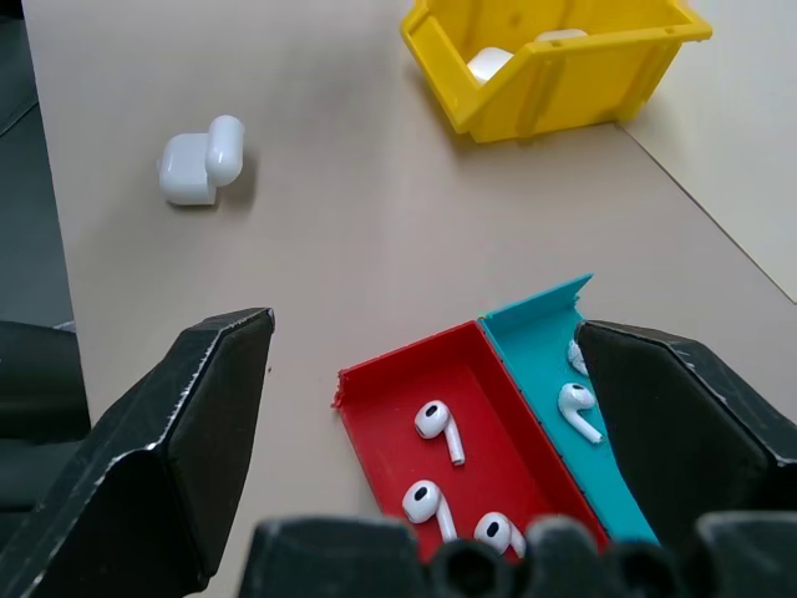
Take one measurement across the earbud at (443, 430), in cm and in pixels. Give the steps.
Real size: about 2.6 cm
Edge pixels: (421, 408), (462, 449)
Size in pixels = sqrt((462 - 421)^2 + (449 - 408)^2) = 58 px
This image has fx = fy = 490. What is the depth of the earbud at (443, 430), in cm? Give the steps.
Distance from the camera = focal length * real size / size in pixels = 490 * 2.6 / 58 = 22.0 cm
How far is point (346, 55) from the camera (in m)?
0.386
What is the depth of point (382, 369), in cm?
22.7
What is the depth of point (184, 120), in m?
0.327
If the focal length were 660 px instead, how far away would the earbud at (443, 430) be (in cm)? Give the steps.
Distance from the camera = focal length * real size / size in pixels = 660 * 2.6 / 58 = 29.6 cm
